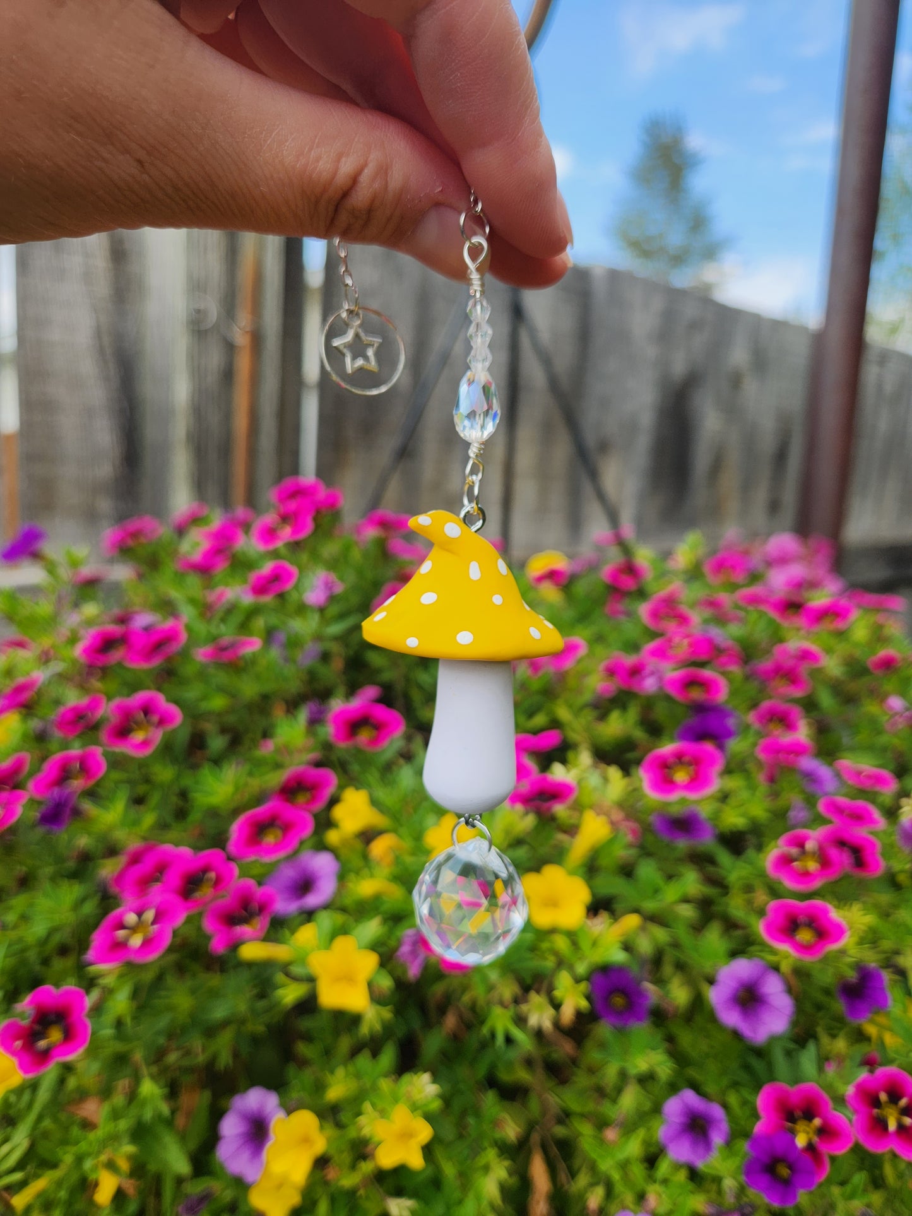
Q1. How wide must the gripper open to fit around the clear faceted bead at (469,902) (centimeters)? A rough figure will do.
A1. 2 centimeters.

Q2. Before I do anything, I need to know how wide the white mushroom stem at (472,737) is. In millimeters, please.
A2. 13 millimeters.

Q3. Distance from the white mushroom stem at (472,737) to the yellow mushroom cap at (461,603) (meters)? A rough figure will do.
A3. 0.02 meters.

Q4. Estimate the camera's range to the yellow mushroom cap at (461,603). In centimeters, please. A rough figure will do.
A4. 14 centimeters.

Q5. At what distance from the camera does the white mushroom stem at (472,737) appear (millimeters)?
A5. 144 millimeters.

